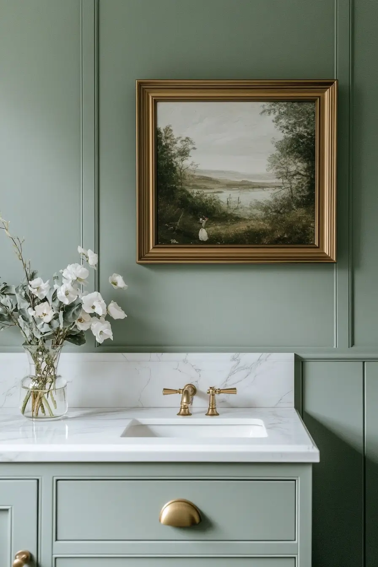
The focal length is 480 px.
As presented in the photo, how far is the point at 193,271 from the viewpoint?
178cm

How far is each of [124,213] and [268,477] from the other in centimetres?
104

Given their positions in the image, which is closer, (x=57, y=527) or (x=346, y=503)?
(x=57, y=527)

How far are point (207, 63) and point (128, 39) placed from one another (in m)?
0.31

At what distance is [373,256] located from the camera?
177 centimetres

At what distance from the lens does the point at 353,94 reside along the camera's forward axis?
1.77 metres

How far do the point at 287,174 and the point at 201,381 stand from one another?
83 centimetres

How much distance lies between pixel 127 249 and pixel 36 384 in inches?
22.7

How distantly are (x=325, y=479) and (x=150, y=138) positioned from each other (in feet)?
4.63

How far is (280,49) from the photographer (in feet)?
5.79

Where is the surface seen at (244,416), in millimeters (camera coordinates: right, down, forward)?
(191, 453, 1622)

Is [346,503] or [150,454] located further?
[346,503]

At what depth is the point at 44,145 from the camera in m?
1.78

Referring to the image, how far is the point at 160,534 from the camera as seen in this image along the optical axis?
4.16 ft

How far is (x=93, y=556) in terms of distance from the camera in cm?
127

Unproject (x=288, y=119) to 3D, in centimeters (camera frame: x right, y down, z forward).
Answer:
(37, -61, 176)

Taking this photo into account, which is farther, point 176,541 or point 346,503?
point 346,503

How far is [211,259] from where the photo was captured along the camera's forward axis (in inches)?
68.9

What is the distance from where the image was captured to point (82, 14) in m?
1.77

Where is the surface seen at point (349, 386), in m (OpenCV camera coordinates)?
(0.60, 0.38, 1.76)

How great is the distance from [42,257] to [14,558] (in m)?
0.98
